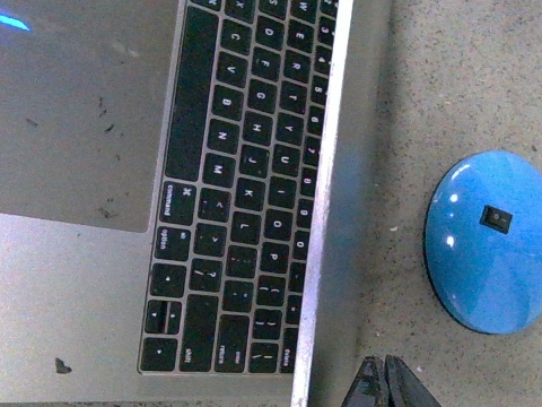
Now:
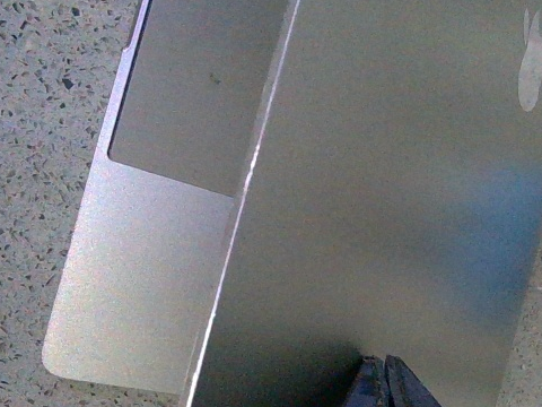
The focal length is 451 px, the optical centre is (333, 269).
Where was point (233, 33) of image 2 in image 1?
[41, 81]
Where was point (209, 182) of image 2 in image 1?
[39, 211]
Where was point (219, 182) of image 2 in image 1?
[49, 210]
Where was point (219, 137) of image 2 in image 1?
[43, 171]
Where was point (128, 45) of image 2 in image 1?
out of view
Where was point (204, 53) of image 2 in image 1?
[16, 101]
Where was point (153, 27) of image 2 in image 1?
out of view
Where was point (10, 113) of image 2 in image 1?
out of view
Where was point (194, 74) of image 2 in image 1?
[9, 119]
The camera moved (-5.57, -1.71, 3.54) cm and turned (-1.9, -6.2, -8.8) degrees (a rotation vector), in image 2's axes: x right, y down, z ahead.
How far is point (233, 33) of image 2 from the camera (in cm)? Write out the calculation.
Same point in image 1: (41, 81)
Lens distortion: small
With the camera's turn undone = (41, 81) rotated by (1.9, 6.2, 8.8) degrees = (133, 37)
Disparity in x = 133 − 233 = -100 px
Pixels from centre = 133 − 333 = -200 px
Depth = (focal length × move right − pixels from centre × move ahead) ÷ disparity = (451 × (-5.57) − (-200) × 3.54) ÷ (-100) = (-2512.07 − (-708)) ÷ (-100) = -1804.07 ÷ (-100) = 18.0 cm
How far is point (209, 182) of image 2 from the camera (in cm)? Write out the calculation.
Same point in image 1: (39, 211)
Lens distortion: small
With the camera's turn undone = (39, 211) rotated by (1.9, 6.2, 8.8) degrees = (115, 161)
Disparity in x = 115 − 209 = -94 px
Pixels from centre = 115 − 333 = -218 px
Depth = (focal length × move right − pixels from centre × move ahead) ÷ disparity = (451 × (-5.57) − (-218) × 3.54) ÷ (-94) = (-2512.07 − (-771.72)) ÷ (-94) = -1740.35 ÷ (-94) = 18.5 cm
